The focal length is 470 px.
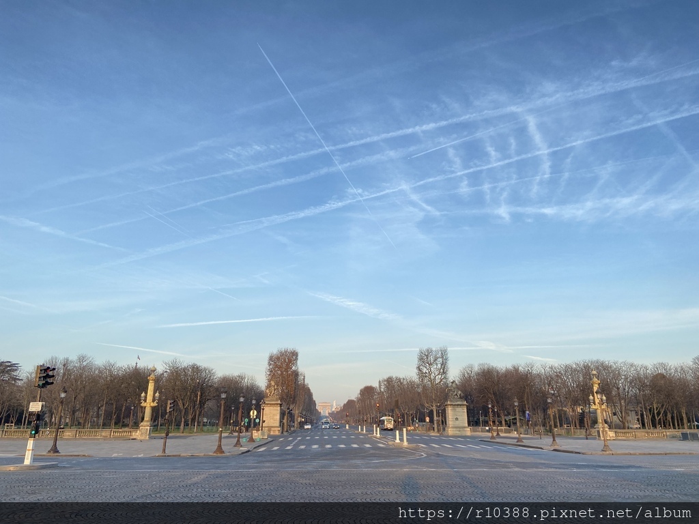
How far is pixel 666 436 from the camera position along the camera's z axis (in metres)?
56.7

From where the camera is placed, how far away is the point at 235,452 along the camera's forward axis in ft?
114

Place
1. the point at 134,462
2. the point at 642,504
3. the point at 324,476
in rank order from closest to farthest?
the point at 642,504, the point at 324,476, the point at 134,462

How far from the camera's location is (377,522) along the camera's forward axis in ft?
32.2

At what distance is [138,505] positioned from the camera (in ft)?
38.9

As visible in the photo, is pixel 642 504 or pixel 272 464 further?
pixel 272 464

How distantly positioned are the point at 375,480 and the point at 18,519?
1068 cm

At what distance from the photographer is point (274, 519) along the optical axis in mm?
10086

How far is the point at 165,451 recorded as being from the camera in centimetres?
3478

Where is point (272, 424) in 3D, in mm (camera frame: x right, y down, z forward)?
(-12381, 25906, 75562)

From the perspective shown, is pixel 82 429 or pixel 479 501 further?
pixel 82 429

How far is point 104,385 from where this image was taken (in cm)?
7800

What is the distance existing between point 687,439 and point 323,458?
154 feet

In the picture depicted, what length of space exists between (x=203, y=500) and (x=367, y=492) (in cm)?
466

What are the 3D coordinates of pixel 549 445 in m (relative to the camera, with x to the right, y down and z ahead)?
(17.68, 16.29, 41.88)

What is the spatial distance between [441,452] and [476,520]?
973 inches

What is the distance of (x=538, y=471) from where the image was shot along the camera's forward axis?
2030 cm

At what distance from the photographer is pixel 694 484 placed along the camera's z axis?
16172 mm

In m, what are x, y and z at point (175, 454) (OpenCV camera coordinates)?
(-12.02, 13.29, 32.59)

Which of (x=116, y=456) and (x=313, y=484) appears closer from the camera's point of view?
(x=313, y=484)

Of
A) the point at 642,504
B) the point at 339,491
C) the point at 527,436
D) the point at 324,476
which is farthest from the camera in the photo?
the point at 527,436

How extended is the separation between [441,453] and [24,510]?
86.6 feet

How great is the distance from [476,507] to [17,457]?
27914 millimetres
